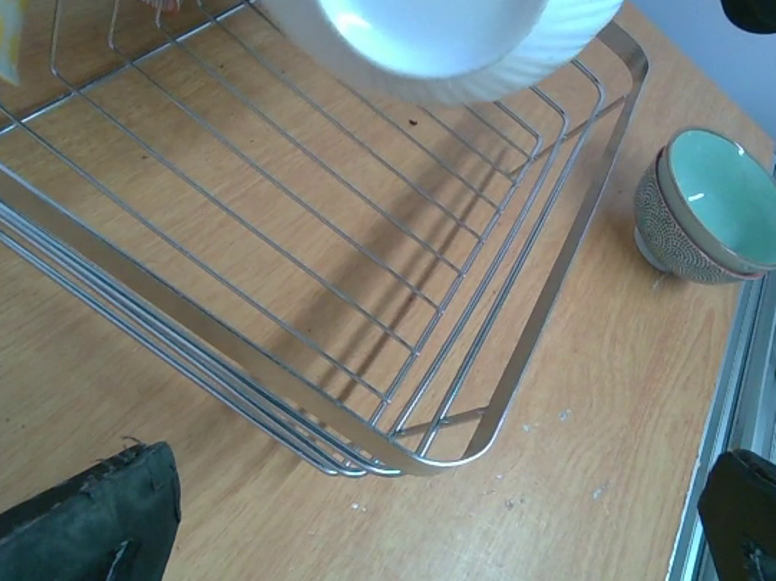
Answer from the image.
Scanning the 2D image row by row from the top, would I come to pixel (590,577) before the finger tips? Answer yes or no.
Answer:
no
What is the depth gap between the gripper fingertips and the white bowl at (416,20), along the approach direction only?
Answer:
0.068 meters
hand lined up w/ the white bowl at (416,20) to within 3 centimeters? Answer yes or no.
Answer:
no
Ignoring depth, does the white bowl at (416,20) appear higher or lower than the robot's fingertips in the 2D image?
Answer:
higher
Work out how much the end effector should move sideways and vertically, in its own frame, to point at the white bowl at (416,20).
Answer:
left by 0.006 meters and up by 0.070 meters
